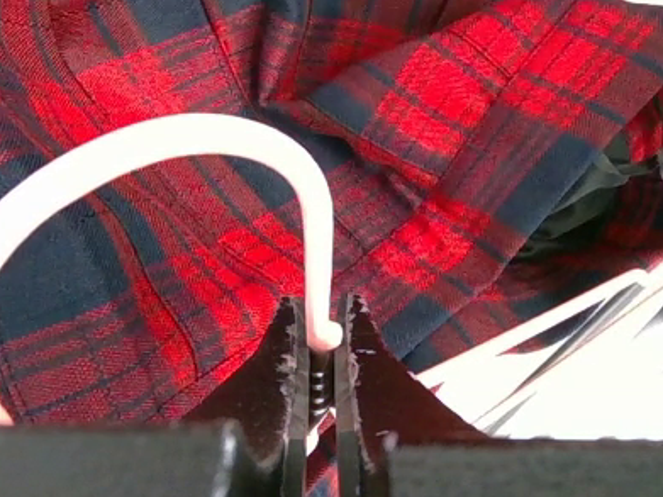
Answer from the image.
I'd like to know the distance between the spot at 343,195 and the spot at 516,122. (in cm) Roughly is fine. Somewhere around 7 centimetres.
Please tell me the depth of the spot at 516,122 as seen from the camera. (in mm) 236 millimetres.
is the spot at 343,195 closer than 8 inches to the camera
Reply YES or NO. NO
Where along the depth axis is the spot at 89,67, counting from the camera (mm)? It's roughly 229 millimetres from the lens.
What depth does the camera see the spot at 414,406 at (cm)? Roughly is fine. Depth: 9 centimetres.
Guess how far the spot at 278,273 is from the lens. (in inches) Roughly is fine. 9 inches, roughly.
